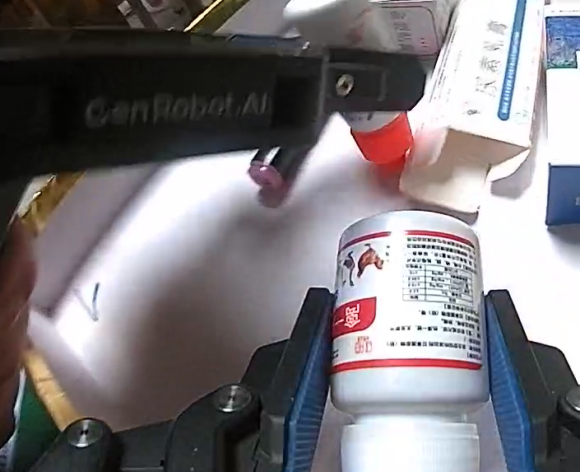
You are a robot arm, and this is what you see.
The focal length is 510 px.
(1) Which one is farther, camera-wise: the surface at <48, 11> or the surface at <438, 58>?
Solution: surface at <48, 11>
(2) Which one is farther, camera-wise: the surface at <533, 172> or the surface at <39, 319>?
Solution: surface at <39, 319>
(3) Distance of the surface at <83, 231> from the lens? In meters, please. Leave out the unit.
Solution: 0.226
